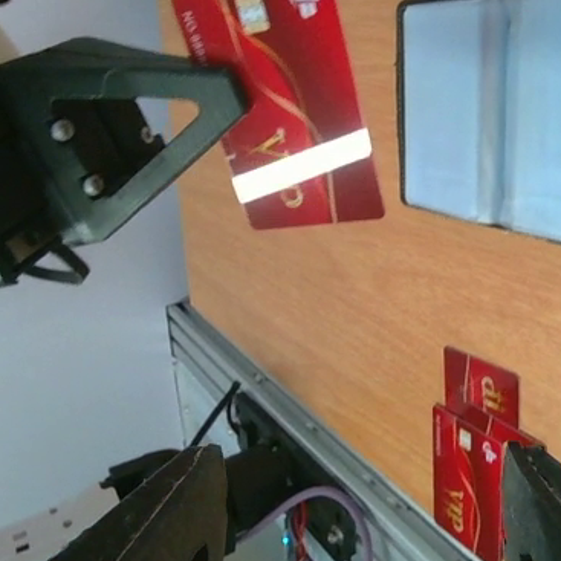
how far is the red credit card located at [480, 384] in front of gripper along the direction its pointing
Around 18.7 cm.
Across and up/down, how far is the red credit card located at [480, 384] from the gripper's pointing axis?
6.1 cm to the right, then 12.2 cm down.
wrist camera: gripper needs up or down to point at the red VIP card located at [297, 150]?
Up.
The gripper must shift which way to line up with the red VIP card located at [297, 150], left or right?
Left.
